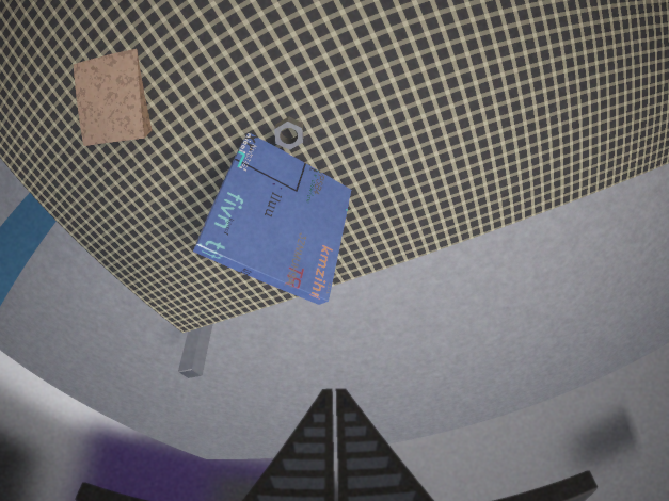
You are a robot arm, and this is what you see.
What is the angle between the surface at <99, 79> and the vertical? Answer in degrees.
78°

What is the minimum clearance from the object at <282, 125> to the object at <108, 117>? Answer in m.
0.097 m

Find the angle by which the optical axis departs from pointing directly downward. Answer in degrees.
43°

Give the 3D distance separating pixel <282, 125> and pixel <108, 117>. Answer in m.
0.134 m

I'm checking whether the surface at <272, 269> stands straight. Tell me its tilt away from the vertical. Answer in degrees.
22°

